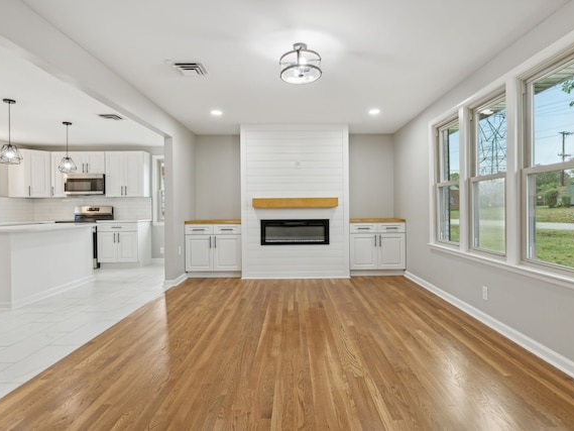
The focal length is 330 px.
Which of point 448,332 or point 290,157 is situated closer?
point 448,332

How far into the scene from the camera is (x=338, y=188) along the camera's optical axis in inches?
213

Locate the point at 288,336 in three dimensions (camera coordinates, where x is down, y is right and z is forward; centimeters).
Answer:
(107, 1, 290)

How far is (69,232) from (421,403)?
509 centimetres

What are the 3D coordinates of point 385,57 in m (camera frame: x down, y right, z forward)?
(-1.48, 0.93, 3.02)

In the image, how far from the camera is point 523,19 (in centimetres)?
238

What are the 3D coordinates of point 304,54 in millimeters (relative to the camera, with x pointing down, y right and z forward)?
(-1442, 157, 2910)

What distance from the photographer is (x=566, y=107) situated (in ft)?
7.56

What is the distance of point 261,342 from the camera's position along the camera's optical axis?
9.13 feet

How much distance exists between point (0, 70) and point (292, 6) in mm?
3187

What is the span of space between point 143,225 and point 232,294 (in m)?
3.43

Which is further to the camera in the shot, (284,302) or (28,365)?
(284,302)

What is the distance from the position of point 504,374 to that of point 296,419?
1.46m

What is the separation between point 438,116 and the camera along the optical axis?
411cm

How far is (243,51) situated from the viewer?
2932 millimetres

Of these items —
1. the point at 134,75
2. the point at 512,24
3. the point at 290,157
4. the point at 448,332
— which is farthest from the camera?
the point at 290,157

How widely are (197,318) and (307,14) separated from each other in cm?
298

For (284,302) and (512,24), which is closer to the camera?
(512,24)

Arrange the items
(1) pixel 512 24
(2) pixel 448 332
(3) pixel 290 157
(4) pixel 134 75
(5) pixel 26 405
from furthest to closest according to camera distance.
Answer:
(3) pixel 290 157
(4) pixel 134 75
(2) pixel 448 332
(1) pixel 512 24
(5) pixel 26 405

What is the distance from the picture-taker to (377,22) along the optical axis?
2456mm

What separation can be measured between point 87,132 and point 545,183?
6850mm

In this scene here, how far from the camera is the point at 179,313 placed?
3656 mm

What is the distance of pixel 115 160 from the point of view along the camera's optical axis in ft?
22.8
